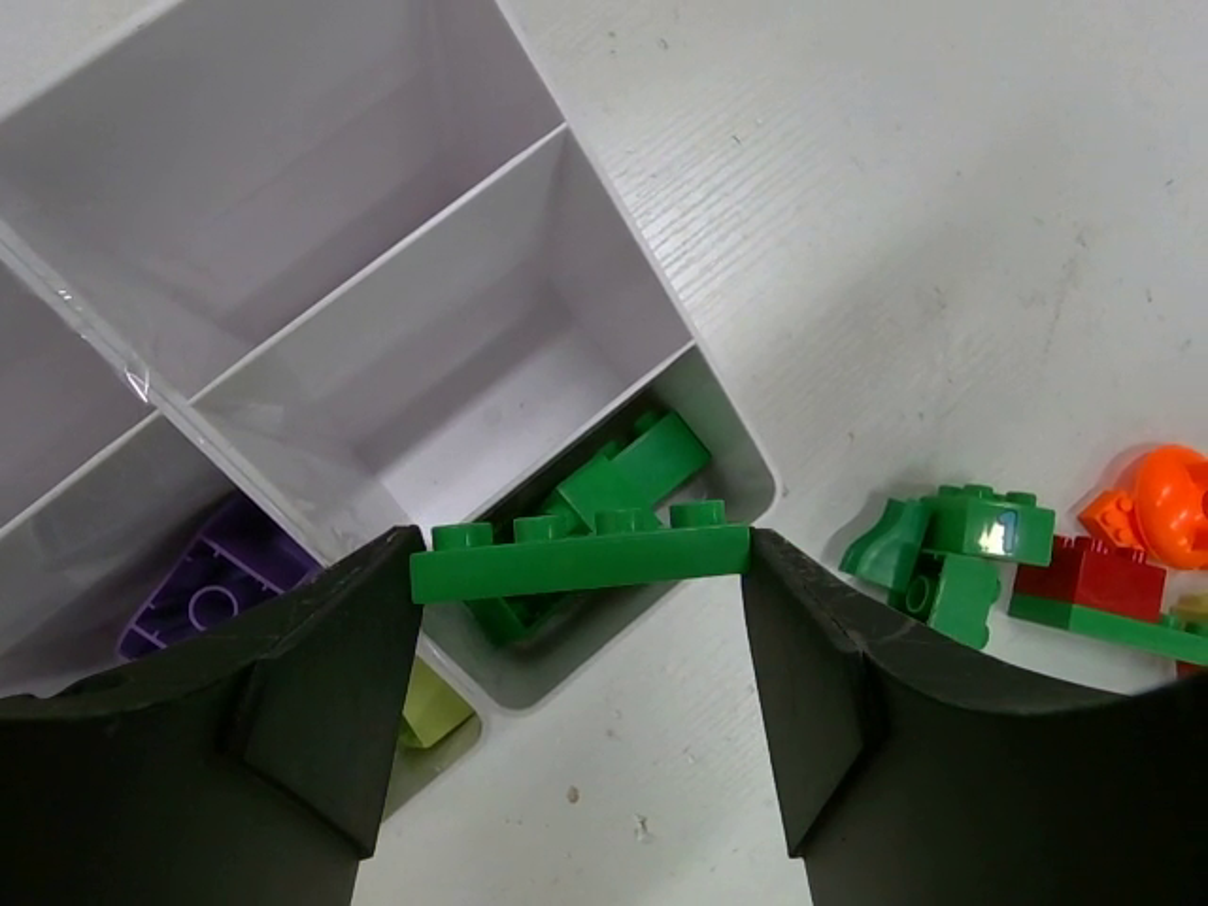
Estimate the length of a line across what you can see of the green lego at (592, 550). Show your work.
True size ≈ 6.2 cm
Endpoints: (412, 567), (748, 536)
Apparent size = √((748 - 412)² + (567 - 536)²) = 337 px
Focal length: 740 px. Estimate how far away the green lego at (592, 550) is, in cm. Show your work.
Distance = focal length · true size / apparent size = 740 · 6.2 / 337 = 13.6 cm
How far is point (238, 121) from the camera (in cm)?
15.1
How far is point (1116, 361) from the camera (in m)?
0.28
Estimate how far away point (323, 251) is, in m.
0.22
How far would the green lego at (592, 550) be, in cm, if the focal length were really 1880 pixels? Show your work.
Distance = focal length · true size / apparent size = 1880 · 6.2 / 337 = 34.6 cm
